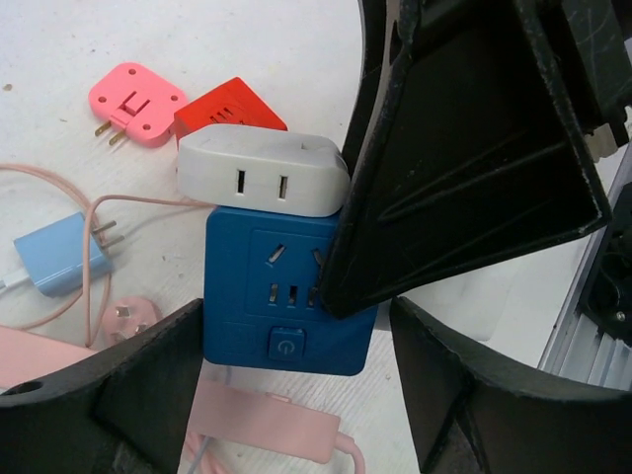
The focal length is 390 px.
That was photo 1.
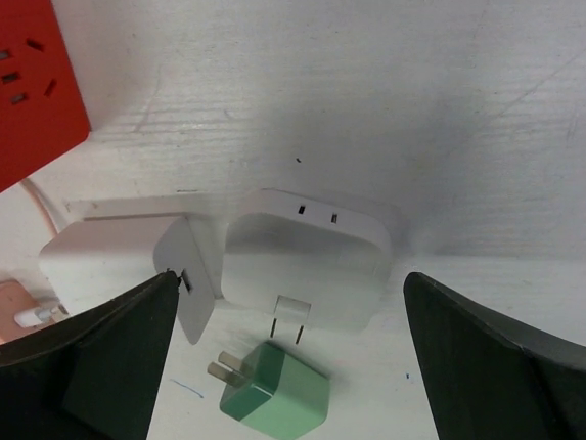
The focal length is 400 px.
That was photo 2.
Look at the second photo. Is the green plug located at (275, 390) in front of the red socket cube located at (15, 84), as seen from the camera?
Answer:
No
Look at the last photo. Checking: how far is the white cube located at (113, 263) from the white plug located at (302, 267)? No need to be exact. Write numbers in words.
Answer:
Seven centimetres
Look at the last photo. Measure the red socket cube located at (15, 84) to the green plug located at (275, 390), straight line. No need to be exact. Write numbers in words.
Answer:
Sixteen centimetres
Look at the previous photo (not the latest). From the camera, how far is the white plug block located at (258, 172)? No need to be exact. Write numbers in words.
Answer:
Eleven centimetres
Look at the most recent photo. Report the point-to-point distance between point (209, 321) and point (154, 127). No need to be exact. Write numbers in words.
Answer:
Ten centimetres
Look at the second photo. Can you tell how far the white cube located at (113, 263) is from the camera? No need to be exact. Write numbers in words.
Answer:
Fifteen centimetres
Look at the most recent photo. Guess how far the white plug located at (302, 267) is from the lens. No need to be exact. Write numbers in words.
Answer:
Sixteen centimetres
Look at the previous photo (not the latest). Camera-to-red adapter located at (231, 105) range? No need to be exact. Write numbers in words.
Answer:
Twenty-eight centimetres
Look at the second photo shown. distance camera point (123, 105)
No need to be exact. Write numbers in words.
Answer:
Fifteen centimetres
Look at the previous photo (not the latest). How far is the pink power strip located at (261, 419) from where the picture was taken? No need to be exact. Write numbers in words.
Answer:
Twenty-one centimetres
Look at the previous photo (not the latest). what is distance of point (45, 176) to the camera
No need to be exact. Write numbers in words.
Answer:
Twenty-eight centimetres
